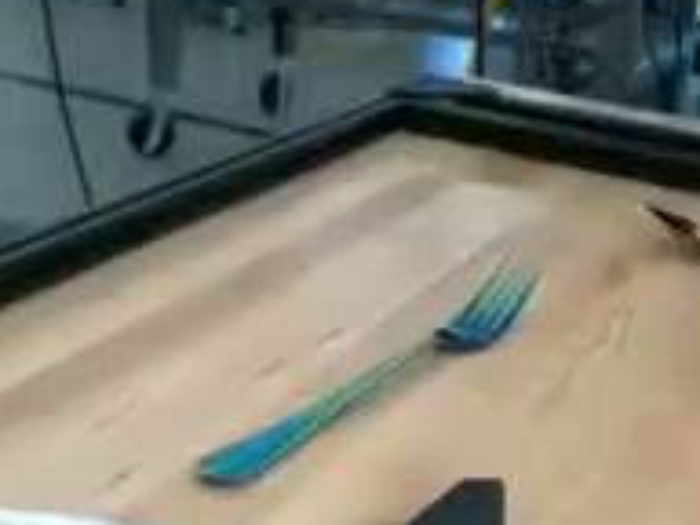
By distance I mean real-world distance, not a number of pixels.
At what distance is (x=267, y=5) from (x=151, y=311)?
2.951 meters

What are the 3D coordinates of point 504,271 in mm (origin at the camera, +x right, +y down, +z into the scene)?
(80, 5, 593)

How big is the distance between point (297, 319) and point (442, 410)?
99mm

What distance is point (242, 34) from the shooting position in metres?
4.114

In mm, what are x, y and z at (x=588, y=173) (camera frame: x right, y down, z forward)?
(155, -57, 752)

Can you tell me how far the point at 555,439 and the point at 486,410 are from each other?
1.24 inches

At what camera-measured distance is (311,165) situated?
73.5 cm

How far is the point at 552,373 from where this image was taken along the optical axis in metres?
0.494

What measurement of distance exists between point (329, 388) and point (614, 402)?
0.378 ft

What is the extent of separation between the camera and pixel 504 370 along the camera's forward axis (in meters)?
0.496

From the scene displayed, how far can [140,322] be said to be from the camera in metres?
0.523

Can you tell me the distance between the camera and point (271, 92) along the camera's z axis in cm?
359.0

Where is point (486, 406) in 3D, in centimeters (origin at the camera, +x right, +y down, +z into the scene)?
(5.5, 5.7, 46.5)

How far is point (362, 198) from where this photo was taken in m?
0.684

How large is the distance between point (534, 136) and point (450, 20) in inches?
92.63

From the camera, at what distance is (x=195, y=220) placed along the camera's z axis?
63.8 cm

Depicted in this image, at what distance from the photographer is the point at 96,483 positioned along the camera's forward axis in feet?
1.336

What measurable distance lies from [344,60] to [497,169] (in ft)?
10.810
